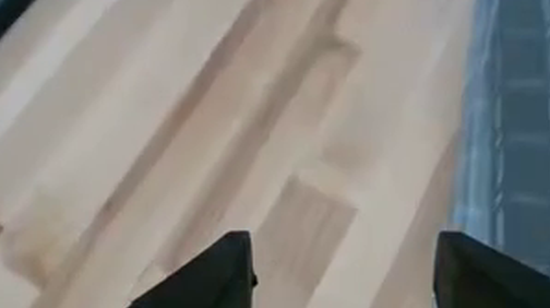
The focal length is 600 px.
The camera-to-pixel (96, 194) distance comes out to 35.0 cm.
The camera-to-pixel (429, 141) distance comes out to 34.8 cm.
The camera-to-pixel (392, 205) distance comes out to 33.2 cm.
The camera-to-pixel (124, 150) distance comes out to 36.1 cm.
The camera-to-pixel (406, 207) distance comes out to 33.0 cm.
